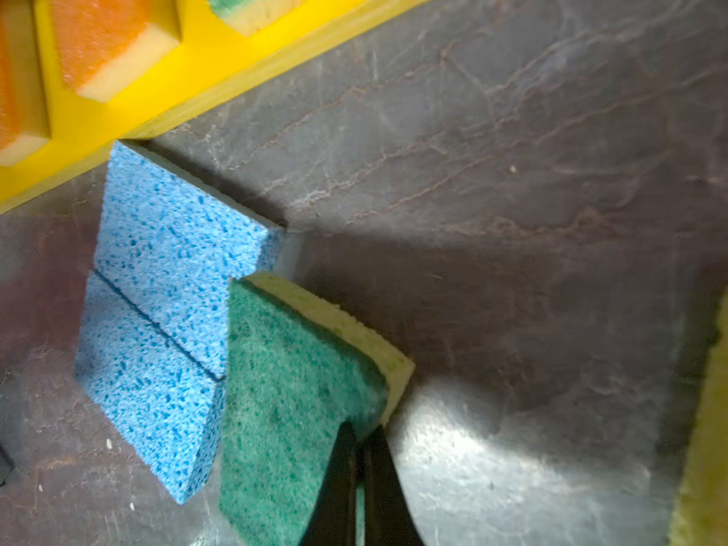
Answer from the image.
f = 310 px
range offset point (150, 164) behind point (440, 441):
3.7 centimeters
point (7, 29) depth from viewpoint:
17.9 centimeters
point-to-point distance point (515, 269)–the green sponge at (291, 377):
8.1 centimeters
